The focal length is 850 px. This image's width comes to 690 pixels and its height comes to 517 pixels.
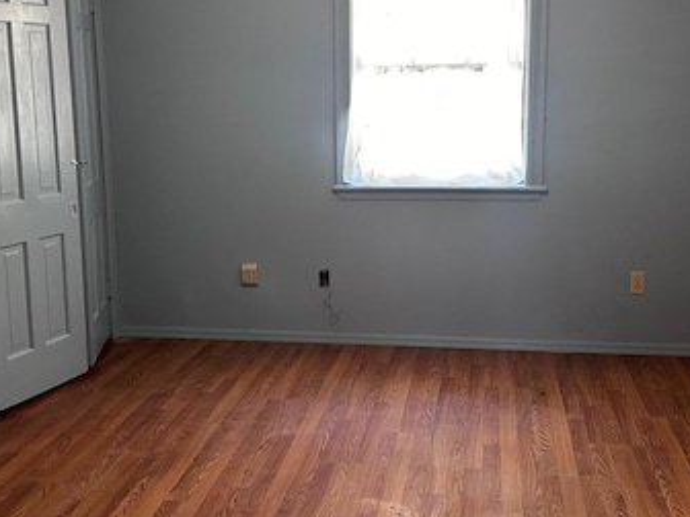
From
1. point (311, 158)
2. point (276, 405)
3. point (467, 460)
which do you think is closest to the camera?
point (467, 460)

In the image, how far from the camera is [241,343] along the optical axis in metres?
4.84

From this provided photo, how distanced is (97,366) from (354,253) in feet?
4.90

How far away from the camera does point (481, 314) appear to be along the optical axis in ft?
15.2

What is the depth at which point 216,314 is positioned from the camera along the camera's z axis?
16.1 feet

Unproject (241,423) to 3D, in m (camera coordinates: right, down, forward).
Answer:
(-0.45, 0.72, 3.71)

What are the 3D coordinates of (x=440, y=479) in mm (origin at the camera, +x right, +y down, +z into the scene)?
(354, 815, 3164)

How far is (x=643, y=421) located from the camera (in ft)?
12.0

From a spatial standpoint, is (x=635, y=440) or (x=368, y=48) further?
(x=368, y=48)

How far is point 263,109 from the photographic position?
4.64m

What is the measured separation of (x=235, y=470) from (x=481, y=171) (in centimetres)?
211

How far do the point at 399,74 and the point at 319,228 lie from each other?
950mm

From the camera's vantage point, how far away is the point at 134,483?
125 inches

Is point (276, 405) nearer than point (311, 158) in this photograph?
Yes

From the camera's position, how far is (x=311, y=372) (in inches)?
171

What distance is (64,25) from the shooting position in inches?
160

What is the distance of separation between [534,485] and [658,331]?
1.77m

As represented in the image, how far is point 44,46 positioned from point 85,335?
1.46m

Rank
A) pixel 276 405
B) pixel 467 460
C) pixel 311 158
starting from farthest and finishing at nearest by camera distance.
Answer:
pixel 311 158, pixel 276 405, pixel 467 460

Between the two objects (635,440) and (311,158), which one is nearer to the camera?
(635,440)

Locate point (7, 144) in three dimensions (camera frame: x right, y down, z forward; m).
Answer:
(-1.49, -0.50, 3.73)

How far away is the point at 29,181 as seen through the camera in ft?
12.8

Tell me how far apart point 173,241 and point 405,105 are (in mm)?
1531
